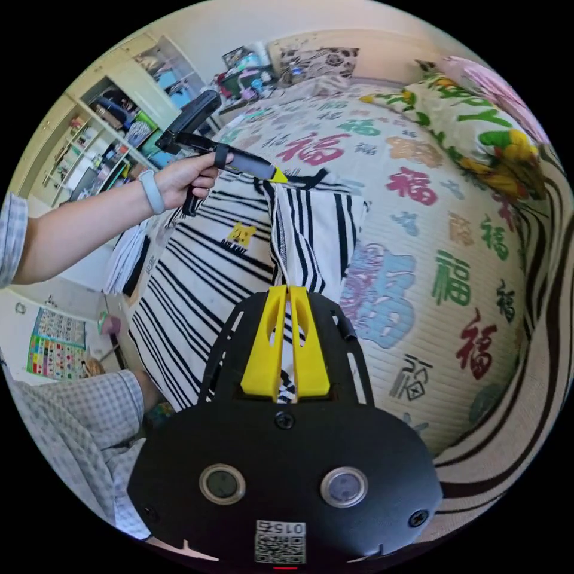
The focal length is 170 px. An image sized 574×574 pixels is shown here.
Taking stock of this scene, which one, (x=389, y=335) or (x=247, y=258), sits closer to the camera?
(x=389, y=335)

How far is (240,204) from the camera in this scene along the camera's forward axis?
39.8cm

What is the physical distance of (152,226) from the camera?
581mm

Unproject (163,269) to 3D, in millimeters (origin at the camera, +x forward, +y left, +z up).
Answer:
(441, 396, 74)

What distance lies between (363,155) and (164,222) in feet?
2.462

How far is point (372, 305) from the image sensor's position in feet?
0.828

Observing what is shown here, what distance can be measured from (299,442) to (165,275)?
55.1 centimetres

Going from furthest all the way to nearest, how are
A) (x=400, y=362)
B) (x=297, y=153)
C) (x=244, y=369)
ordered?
(x=297, y=153)
(x=400, y=362)
(x=244, y=369)

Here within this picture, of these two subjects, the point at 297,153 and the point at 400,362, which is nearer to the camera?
the point at 400,362

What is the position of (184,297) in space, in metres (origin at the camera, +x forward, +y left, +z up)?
(0.372, 0.261, -0.010)

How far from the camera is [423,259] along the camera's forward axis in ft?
0.802

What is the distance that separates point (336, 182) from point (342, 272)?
23.0cm

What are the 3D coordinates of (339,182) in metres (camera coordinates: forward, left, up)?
(0.332, -0.117, 0.258)

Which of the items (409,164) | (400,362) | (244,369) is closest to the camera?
(244,369)

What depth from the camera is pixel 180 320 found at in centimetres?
36.1

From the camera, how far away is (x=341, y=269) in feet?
0.904

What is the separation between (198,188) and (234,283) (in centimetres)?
19.3

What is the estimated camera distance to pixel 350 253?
11.04 inches

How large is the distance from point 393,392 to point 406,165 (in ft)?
1.715

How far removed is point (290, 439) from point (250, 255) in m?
0.338

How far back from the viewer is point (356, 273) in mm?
272

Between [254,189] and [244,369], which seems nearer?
[244,369]

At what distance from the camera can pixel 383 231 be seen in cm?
27.6
